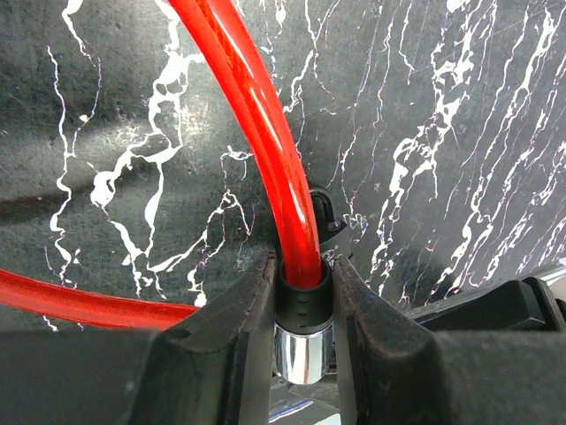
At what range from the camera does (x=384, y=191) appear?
31.7 centimetres

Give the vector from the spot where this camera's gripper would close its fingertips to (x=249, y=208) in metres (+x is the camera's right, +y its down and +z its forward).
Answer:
(-0.030, -0.022, 0.110)

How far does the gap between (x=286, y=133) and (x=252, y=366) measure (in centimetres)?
5.7

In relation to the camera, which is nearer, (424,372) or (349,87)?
(424,372)

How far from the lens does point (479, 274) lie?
500mm

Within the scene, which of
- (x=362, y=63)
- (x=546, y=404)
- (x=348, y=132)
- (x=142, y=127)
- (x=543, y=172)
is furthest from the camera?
(x=543, y=172)

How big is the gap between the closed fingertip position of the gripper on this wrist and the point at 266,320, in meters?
0.047

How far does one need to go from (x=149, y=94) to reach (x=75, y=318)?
0.108 m

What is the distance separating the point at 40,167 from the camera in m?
0.188

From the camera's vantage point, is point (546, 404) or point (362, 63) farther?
point (362, 63)

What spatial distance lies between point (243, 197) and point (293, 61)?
88mm

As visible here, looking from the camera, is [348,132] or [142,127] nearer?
[142,127]

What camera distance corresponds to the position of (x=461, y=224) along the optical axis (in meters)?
0.407

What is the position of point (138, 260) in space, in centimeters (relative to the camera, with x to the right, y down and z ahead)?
(-8.7, 2.9, 23.8)

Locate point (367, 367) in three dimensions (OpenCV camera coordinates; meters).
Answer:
(0.013, 0.024, 0.059)

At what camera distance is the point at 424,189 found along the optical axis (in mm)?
343

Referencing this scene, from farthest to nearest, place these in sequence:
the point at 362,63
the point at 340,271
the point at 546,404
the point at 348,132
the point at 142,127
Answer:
the point at 348,132 → the point at 362,63 → the point at 142,127 → the point at 340,271 → the point at 546,404

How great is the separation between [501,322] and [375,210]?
171 millimetres

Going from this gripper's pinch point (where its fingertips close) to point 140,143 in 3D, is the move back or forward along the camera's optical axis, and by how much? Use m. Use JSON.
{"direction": "forward", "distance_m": 0.055}

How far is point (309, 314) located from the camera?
0.125m

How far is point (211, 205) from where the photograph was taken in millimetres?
243

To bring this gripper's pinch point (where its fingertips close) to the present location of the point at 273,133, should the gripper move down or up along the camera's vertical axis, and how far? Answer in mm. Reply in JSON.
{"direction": "up", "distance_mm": 39}

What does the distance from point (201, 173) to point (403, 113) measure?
0.516 feet

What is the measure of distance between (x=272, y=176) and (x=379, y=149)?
0.675 ft

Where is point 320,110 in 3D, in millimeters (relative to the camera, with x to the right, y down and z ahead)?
(25, -66, 246)

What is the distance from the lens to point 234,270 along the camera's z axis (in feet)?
0.920

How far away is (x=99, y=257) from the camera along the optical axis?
225 millimetres
